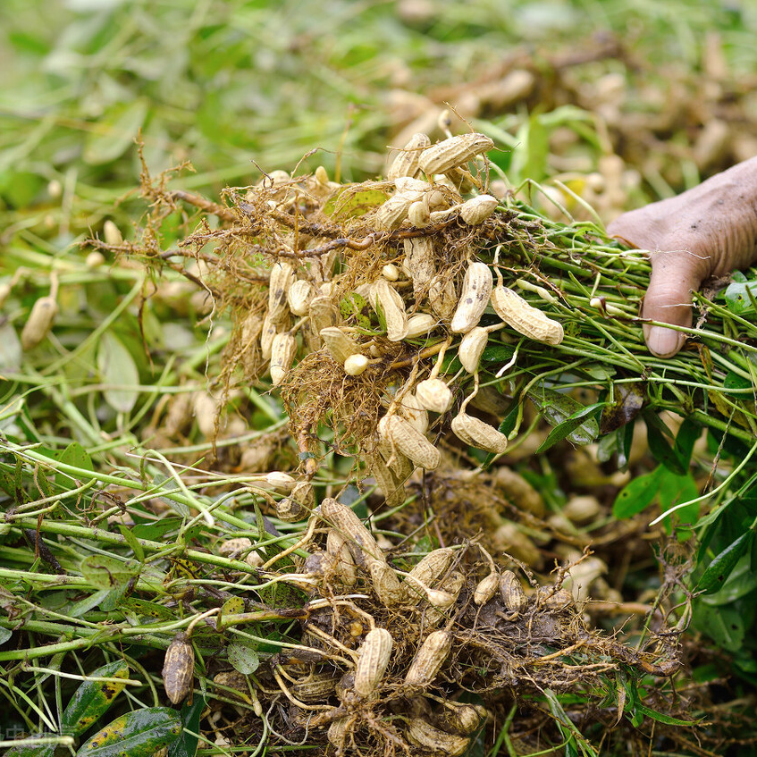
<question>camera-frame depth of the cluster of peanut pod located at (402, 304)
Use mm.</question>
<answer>~433 mm.</answer>
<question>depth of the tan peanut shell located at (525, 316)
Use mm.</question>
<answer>~430 mm.</answer>
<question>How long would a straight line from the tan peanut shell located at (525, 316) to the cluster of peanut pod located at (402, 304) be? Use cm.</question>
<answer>~5.8 cm.</answer>
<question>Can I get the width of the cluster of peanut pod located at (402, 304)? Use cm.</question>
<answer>~17.3 cm.</answer>
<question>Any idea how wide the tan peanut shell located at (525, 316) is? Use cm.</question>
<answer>~1.4 cm.</answer>
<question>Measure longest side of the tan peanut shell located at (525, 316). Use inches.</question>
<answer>~1.5 in.</answer>
